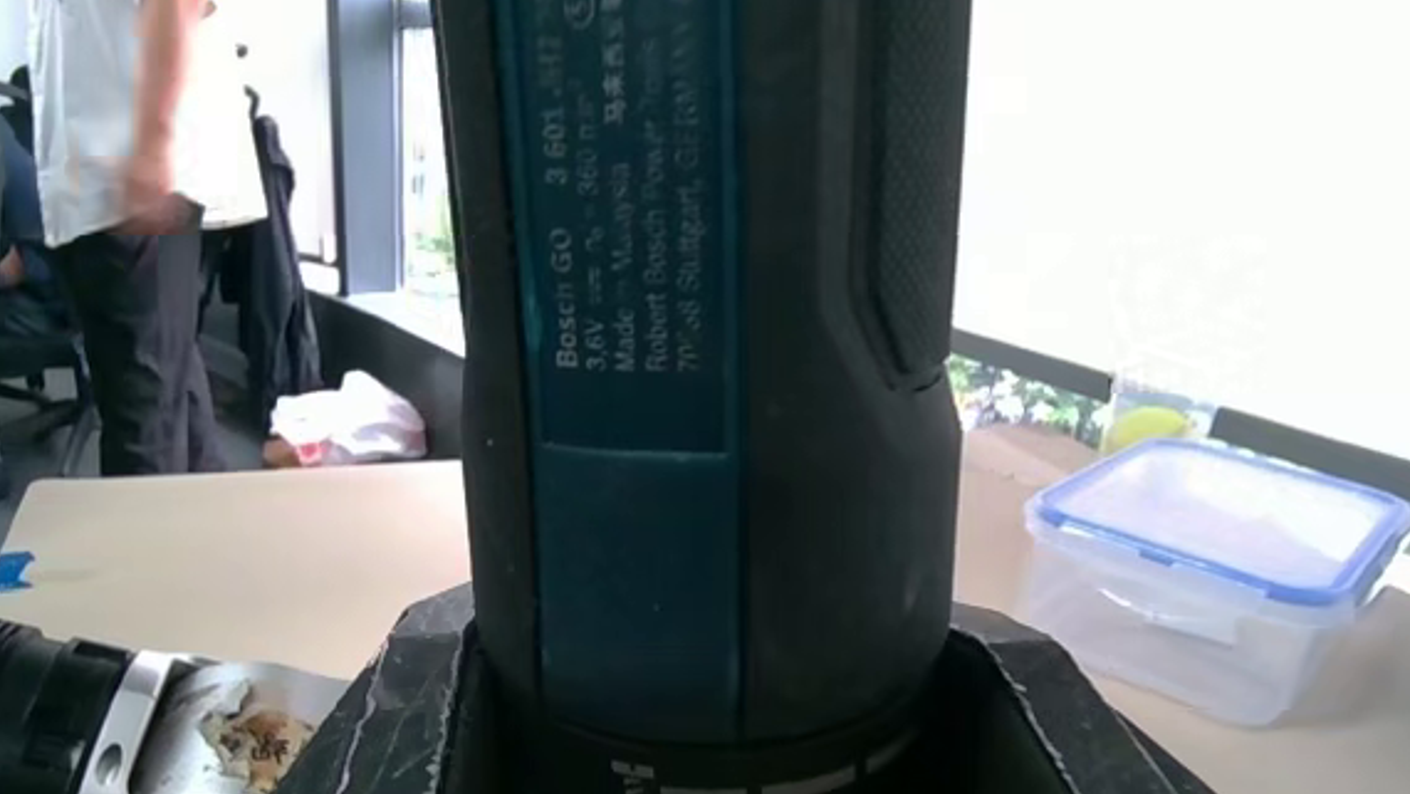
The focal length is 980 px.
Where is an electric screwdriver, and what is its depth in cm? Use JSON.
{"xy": [708, 110], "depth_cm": 5.7}
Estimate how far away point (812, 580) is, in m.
0.07
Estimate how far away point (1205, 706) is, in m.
0.45
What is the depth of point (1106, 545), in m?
0.47
